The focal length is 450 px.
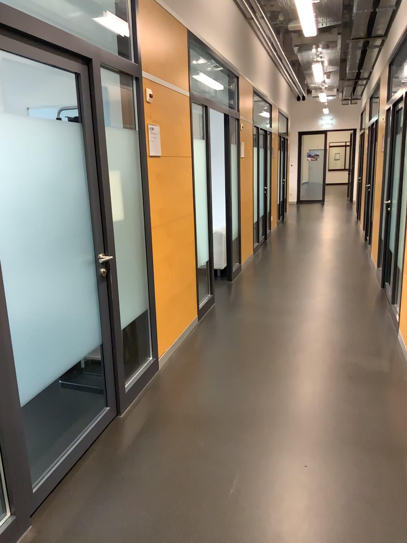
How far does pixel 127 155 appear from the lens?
292 centimetres

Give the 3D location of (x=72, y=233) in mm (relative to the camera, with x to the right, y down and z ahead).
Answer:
(-675, -166, 2328)

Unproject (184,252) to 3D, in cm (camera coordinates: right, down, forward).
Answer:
(-16, -11, 394)

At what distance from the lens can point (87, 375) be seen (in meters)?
3.17

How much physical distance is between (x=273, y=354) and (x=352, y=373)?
0.63m

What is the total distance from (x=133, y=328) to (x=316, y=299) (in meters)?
2.48

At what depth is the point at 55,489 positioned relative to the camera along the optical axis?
7.17 ft

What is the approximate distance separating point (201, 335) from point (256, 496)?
2.05 m

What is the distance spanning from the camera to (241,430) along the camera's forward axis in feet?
8.54

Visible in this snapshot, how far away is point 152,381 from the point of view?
3.24 m

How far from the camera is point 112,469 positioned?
231 cm

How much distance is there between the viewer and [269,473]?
7.32 feet

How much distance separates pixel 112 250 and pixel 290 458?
1.49 m

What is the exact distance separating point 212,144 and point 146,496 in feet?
11.6

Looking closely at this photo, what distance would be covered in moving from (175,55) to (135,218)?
1.56 meters

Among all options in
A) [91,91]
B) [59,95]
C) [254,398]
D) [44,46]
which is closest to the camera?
[44,46]

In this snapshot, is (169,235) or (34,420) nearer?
(34,420)

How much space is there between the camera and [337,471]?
7.35ft

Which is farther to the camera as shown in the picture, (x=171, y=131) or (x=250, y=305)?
(x=250, y=305)

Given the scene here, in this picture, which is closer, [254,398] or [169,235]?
[254,398]

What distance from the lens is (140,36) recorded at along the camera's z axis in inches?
116

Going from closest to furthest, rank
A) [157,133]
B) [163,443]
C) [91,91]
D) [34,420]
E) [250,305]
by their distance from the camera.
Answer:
[91,91], [163,443], [34,420], [157,133], [250,305]

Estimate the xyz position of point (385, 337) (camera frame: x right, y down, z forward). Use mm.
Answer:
(1558, 610, 3832)
